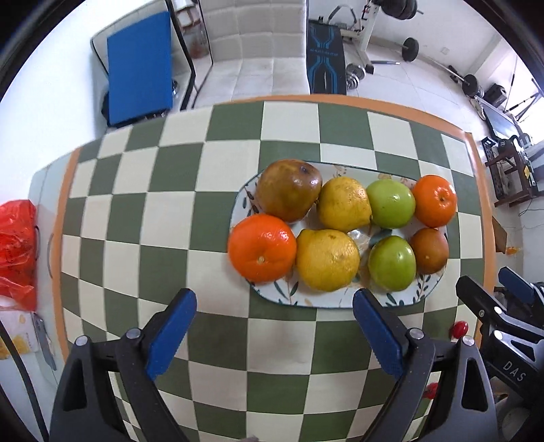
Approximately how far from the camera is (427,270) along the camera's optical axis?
187 mm

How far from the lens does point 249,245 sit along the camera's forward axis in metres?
0.175

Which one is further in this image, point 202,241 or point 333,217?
point 202,241

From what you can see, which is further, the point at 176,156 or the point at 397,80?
the point at 397,80

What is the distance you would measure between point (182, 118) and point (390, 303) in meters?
0.395

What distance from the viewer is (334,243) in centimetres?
17.9

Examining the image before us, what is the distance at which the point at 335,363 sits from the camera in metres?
0.220

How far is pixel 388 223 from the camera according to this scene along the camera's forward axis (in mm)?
200

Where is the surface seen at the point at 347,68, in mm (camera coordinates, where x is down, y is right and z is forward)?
(-1147, 529, 1074)

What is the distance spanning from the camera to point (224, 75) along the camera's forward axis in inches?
26.04

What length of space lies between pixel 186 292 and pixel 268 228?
0.093 m

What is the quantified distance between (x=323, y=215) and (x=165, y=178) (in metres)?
0.221

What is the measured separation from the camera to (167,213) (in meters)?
0.256

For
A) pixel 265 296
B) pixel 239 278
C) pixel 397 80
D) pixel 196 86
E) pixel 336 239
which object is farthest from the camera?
pixel 397 80

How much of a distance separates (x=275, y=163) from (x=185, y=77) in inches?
34.42

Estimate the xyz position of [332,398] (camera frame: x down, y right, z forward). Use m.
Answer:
(0.233, 0.081, 0.211)

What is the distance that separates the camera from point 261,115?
10.72 inches

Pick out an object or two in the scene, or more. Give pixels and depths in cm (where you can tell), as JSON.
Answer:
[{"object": "patterned oval plate", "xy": [319, 299], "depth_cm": 21.1}, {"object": "brown pear", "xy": [289, 194], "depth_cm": 18.2}, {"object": "dark orange", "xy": [428, 251], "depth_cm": 18.1}, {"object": "red bag", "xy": [15, 251]}]
